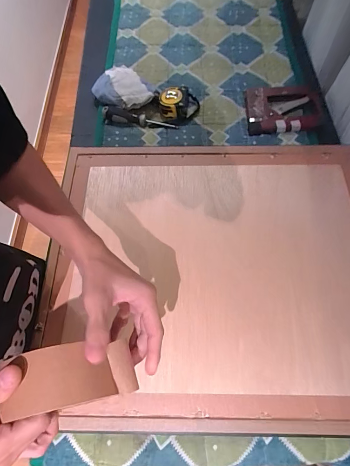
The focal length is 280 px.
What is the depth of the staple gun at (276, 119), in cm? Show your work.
Edge pixels: (246, 112), (321, 105)
Real span across the view ≈ 16.8 cm
Apparent span = √((321 − 246)² + (112 − 105)²) = 75 px
Depth = focal length × real span ÷ apparent span = 280 × 16.8 ÷ 75 = 62.7 cm
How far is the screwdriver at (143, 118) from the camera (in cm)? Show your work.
Edge pixels: (102, 114), (177, 126)
Real span across the view ≈ 16.9 cm
Apparent span = √((177 − 102)² + (126 − 114)²) = 76 px
Depth = focal length × real span ÷ apparent span = 280 × 16.9 ÷ 76 = 62.3 cm
